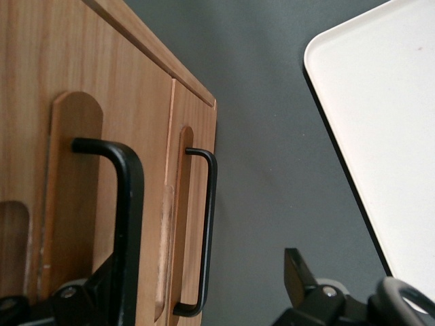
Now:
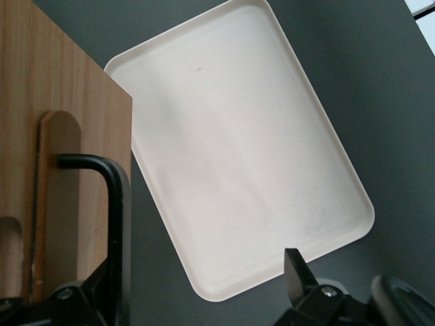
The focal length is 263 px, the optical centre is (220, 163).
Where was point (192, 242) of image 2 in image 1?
[395, 242]
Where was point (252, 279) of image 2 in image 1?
out of view
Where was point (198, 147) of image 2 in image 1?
[411, 139]
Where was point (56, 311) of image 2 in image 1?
on the gripper
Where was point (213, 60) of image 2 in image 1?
out of view
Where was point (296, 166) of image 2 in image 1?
out of view
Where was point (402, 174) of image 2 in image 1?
out of view
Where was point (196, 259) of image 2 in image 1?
[399, 260]
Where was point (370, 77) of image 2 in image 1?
out of view
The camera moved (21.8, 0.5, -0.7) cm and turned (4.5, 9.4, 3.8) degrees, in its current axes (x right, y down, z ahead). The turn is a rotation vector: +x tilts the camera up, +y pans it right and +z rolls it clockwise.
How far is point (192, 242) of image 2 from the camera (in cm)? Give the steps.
Same point in image 1: (395, 242)
Lens distortion: small
Without the rotation = (395, 242) rotated by (-4.5, -9.4, -3.8) degrees = (347, 247)
Parallax in x = 347 - 192 = 155 px
Pixels from centre = 347 - 220 = 127 px
Depth = (focal length · move right - pixels from centre · move ahead) / parallax = (263 · 21.8 - 127 · (-0.7)) / 155 = (5733.4 - (-88.9)) / 155 = 5822.3 / 155 = 37.6 cm
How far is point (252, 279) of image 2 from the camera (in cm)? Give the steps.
Same point in image 1: out of view, so can't triangulate
Depth ≈ 36.1 cm
